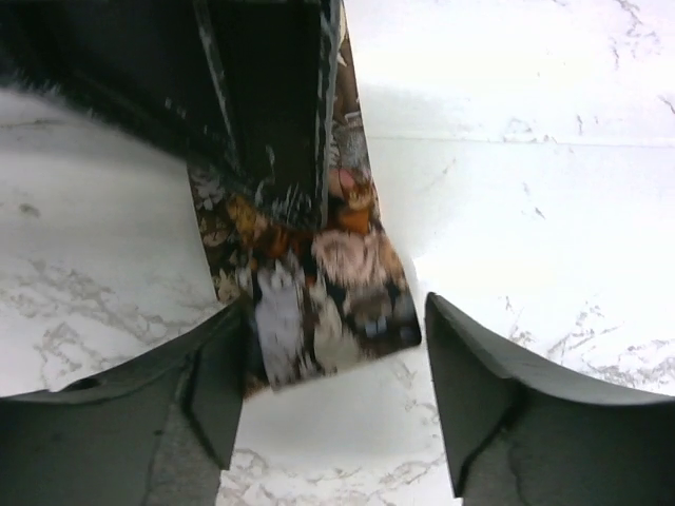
The distance separating the cat-print fabric necktie from the fingertips is 2.9 centimetres.
